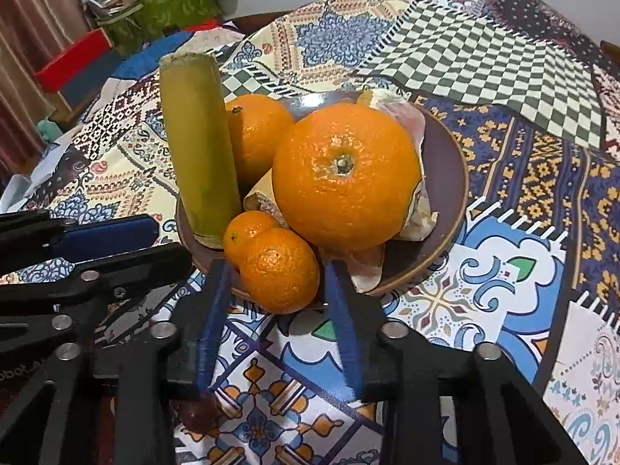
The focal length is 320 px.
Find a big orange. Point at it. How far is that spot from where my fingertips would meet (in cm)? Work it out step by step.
Where the fingertips would meet: at (278, 281), depth ≈ 12.9 cm
Big orange: at (346, 168), depth ≈ 11.2 cm
Forward = object depth - fingertip depth = 11.2 - 12.9 = -1.7 cm
Right of the fingertips ≈ 2.4 cm
Down from the fingertips ≈ -4.5 cm
Total distance = sqrt(forward^2 + right^2 + down^2) = sqrt((-1.7)^2 + 2.4^2 + (-4.5)^2) = 5.4 cm
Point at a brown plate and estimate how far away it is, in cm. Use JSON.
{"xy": [404, 261], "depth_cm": 14.4}
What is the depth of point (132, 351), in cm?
6.7
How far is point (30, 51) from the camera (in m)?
1.243
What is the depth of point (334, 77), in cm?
31.8
